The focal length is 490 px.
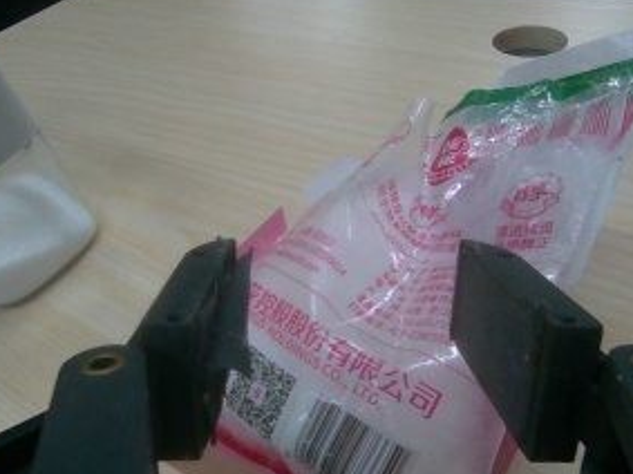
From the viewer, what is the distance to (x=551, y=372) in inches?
2.81

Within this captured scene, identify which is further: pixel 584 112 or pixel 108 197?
pixel 108 197

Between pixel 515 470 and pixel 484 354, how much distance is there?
0.10 m

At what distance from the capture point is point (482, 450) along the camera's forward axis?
0.13 metres

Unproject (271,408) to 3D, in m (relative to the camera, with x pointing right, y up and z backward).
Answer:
(-0.013, -0.051, -0.144)

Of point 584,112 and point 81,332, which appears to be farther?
point 81,332

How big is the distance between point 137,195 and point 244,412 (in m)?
0.18

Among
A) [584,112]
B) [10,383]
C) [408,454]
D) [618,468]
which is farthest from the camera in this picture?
[10,383]

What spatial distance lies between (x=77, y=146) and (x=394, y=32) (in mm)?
260

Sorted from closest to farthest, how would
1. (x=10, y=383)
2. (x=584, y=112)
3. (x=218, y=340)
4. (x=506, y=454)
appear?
1. (x=218, y=340)
2. (x=506, y=454)
3. (x=584, y=112)
4. (x=10, y=383)

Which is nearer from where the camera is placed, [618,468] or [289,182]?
[618,468]

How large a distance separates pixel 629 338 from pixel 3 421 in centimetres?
25.7

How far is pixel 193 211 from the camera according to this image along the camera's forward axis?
276mm

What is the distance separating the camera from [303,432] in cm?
13.6

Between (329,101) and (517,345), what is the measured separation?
28.0 cm

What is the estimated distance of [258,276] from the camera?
0.567ft

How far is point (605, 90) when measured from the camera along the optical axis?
0.19 metres

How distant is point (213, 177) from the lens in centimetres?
29.5

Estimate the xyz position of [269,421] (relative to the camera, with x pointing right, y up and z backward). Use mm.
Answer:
(-14, -55, -143)

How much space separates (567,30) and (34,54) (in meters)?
0.48

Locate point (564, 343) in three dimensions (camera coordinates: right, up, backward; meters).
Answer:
(0.035, -0.015, -0.070)

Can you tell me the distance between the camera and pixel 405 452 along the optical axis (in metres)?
0.13

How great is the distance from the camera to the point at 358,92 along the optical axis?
13.35 inches
